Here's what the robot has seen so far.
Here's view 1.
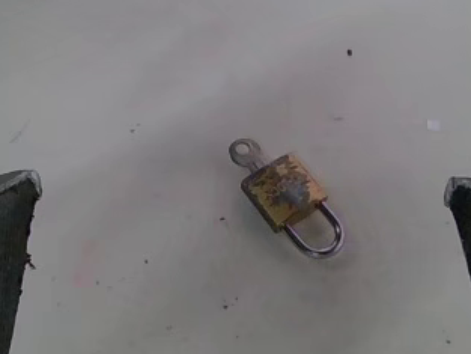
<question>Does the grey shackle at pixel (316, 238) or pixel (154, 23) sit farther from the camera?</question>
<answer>Pixel (154, 23)</answer>
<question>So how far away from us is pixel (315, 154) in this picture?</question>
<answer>Roughly 23.7 centimetres</answer>
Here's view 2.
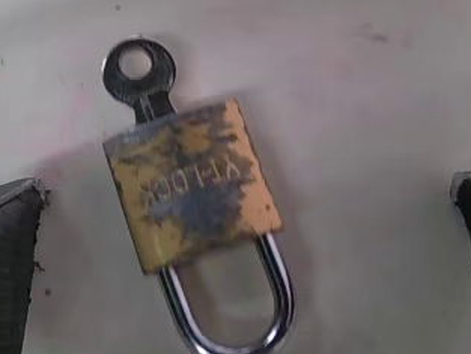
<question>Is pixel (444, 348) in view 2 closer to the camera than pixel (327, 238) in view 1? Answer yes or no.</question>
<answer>Yes</answer>
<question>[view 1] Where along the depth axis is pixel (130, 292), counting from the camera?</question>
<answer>Roughly 20.4 centimetres</answer>
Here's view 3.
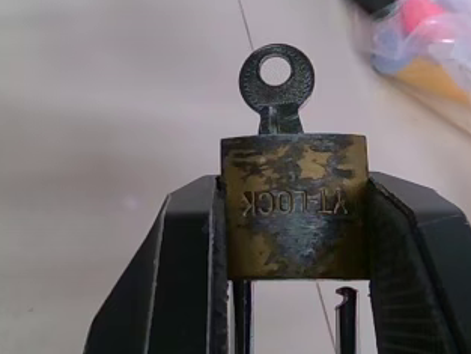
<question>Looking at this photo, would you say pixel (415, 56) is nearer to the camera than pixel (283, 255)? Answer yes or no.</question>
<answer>No</answer>
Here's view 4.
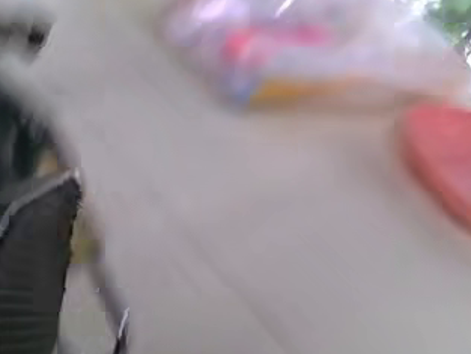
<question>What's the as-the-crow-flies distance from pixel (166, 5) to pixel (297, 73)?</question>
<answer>Roughly 13.6 centimetres</answer>
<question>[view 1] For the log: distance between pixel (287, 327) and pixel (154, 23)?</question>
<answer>Roughly 15.1 centimetres</answer>
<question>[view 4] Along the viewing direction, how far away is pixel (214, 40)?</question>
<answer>Roughly 49.5 centimetres</answer>
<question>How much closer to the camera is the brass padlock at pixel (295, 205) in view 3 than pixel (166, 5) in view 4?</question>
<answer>42.9 centimetres</answer>
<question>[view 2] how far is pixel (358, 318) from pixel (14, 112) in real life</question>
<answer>Roughly 7.0 centimetres</answer>
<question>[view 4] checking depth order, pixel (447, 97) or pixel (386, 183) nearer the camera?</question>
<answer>Pixel (386, 183)</answer>
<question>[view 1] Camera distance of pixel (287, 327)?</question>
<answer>Roughly 19.6 centimetres</answer>
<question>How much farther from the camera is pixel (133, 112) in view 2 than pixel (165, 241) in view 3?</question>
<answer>3.1 centimetres</answer>
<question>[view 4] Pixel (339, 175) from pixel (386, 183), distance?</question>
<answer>Roughly 4.2 centimetres</answer>
